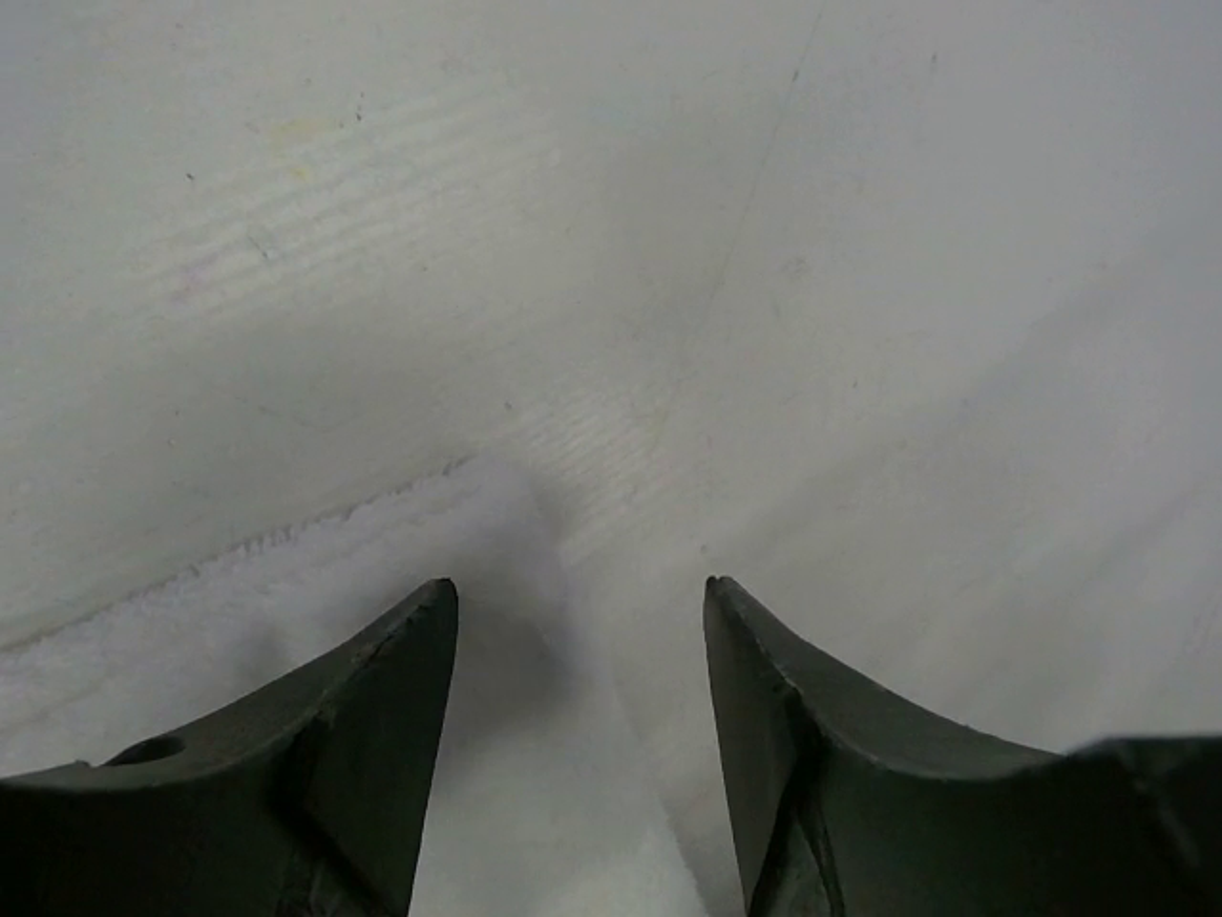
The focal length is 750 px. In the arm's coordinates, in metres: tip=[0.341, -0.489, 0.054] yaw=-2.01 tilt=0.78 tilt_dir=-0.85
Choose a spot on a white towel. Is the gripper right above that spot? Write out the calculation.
White towel: pixel (545, 826)
Spot straight below the gripper: (529, 541)
Error right in the picture ~ 0.003 m
Error up in the picture ~ -0.079 m
Picture right, in the arm's axes = (cos(yaw), sin(yaw)) = (cos(-2.01), sin(-2.01)) = (-0.425, -0.905)
Picture up, in the arm's axes = (-sin(yaw), cos(yaw)) = (0.905, -0.425)
Move = error right * picture right + error up * picture up = 0.003 * (-0.425, -0.905) + (-0.079) * (0.905, -0.425) = (-0.073, 0.031) m
Goal = tip + move = (0.341, -0.489) + (-0.073, 0.031) = (0.268, -0.458) m
Distance to move = sqrt((-0.073)**2 + 0.031**2) = 0.079 m
Lined up (within 0.02 m)? 0.079 >= 0.02, so no
